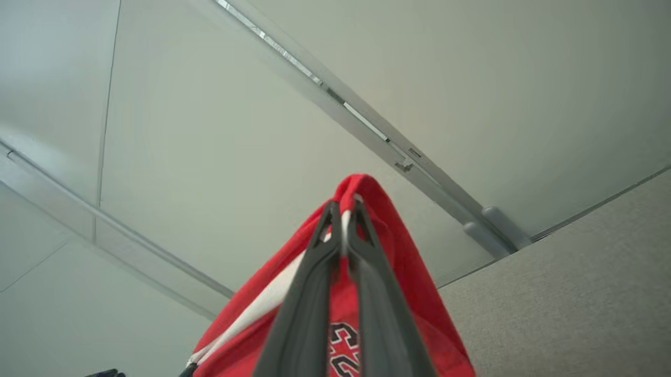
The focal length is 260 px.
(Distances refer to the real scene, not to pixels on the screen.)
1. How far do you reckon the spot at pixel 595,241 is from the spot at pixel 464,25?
0.394 meters.
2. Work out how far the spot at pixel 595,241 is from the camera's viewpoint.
0.281 meters.
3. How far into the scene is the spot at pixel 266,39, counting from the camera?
0.536 meters.
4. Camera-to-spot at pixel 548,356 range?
0.247 meters.
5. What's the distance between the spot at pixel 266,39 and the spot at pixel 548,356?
0.665 meters.
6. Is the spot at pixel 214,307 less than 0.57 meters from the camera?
Nope.
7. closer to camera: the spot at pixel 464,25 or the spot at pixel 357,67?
The spot at pixel 464,25.
